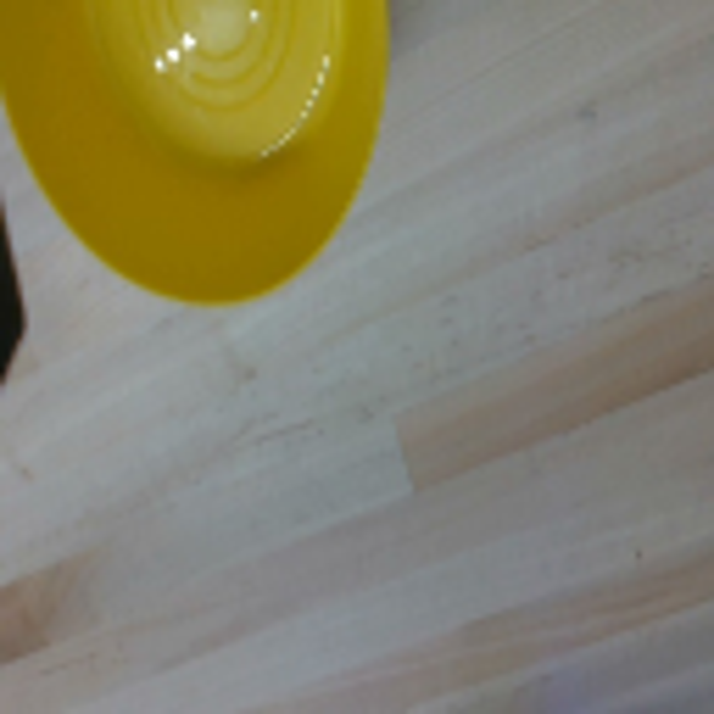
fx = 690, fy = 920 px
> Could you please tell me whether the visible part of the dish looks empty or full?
It looks empty.
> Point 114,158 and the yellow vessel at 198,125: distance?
3.2 centimeters
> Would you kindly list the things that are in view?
I can see a yellow bowl-like dish, a pale wooden surface and part of a dark object at the left edge.
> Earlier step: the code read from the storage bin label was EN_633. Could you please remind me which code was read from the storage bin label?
The code read from the storage bin label was EN_633.
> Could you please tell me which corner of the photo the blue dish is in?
The dish is actually yellow rather than blue, and it is in the top left corner.
